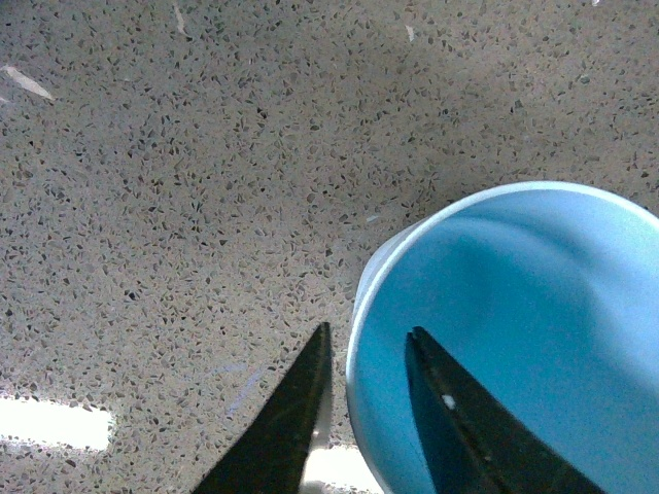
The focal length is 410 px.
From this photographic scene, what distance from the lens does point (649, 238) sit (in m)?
0.08

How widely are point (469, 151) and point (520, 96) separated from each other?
31 mm

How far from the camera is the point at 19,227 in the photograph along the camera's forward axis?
15.7 cm

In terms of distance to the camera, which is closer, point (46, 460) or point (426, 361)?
point (426, 361)

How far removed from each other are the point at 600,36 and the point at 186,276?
0.625 feet

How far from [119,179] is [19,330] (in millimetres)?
71

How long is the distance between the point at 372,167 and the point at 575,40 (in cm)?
9.6

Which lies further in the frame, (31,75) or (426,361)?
(31,75)

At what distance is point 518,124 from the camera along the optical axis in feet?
0.54

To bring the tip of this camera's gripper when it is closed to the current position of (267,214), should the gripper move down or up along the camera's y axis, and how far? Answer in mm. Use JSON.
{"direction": "up", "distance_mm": 36}

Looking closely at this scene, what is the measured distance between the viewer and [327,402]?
85 millimetres

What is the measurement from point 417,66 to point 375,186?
5.0cm

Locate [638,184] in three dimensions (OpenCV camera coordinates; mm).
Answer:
(127, -28, 166)

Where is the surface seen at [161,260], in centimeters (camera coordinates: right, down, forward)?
(-6.6, 0.3, 16.0)

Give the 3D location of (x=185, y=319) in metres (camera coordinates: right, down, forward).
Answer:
(-0.056, 0.026, 0.161)

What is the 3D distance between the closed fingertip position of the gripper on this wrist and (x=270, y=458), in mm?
46

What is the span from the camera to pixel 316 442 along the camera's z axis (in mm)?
74

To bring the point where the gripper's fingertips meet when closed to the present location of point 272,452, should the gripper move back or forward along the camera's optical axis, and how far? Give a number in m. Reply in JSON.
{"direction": "back", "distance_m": 0.041}

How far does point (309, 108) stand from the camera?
160 mm

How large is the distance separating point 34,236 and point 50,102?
0.05m

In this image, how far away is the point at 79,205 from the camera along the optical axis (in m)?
0.16

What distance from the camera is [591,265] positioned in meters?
0.11

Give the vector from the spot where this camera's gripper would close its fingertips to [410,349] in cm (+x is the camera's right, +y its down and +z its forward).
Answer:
(1.0, 0.1, -0.7)

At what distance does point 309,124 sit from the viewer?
16.0 cm

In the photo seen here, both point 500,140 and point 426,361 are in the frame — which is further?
point 500,140
